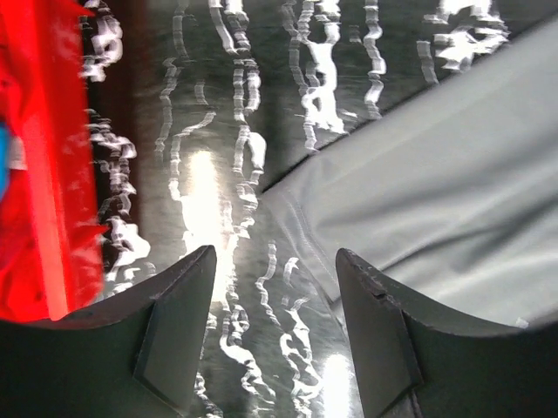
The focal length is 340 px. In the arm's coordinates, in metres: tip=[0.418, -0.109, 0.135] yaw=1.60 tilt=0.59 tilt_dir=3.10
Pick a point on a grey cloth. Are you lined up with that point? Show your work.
Grey cloth: at (438, 192)
Where the gripper would land: (270, 193)
Gap right in the picture ≈ 0.133 m
Gap up in the picture ≈ 0.002 m
Picture right, in the arm's axes = (cos(yaw), sin(yaw)) = (cos(1.60), sin(1.60)) = (-0.029, 1.000)
Picture up, in the arm's axes = (-sin(yaw), cos(yaw)) = (-1.000, -0.029)
Move = gap right * picture right + gap up * picture up = 0.133 * (-0.029, 1.000) + 0.002 * (-1.000, -0.029) = (-0.006, 0.133) m
New position = tip + move = (0.418, -0.109) + (-0.006, 0.133) = (0.412, 0.024) m
Distance to move = sqrt((-0.006)^2 + 0.133^2) = 0.133 m
Lined up (within 0.02 m)? 0.133 >= 0.02, so no
